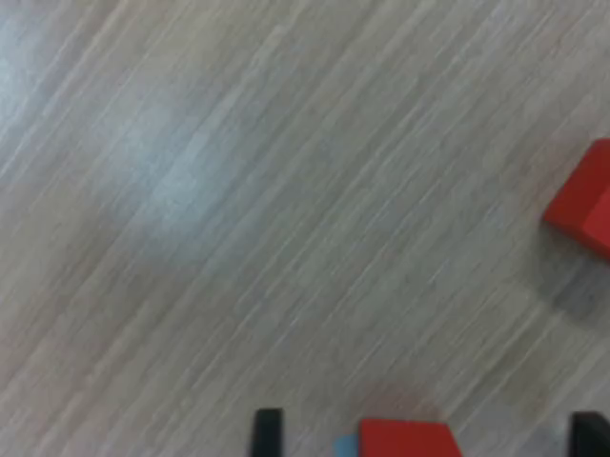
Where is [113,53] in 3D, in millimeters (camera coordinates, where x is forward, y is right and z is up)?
(158, -51, 48)

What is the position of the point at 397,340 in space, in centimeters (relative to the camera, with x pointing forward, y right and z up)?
(16.5, 2.7, -3.1)

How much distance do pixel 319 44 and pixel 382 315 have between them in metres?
0.077

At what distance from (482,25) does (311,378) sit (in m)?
0.107

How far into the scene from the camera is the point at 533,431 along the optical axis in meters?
0.167

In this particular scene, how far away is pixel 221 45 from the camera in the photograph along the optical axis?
15.7 cm

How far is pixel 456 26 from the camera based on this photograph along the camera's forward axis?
15.5cm

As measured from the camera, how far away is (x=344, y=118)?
0.158m

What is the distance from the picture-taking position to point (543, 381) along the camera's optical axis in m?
0.165

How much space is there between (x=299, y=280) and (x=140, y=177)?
0.173 ft

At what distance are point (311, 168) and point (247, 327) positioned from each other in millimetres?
49

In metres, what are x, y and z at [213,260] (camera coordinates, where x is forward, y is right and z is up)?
(0.164, -0.025, -0.008)

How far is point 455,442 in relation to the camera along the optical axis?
0.516ft

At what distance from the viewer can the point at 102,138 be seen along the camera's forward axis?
0.161 meters

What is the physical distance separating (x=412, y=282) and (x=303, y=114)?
0.182 ft

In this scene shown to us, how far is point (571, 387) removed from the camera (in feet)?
0.542

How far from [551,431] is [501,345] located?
2.9 centimetres

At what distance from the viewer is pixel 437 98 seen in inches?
6.18
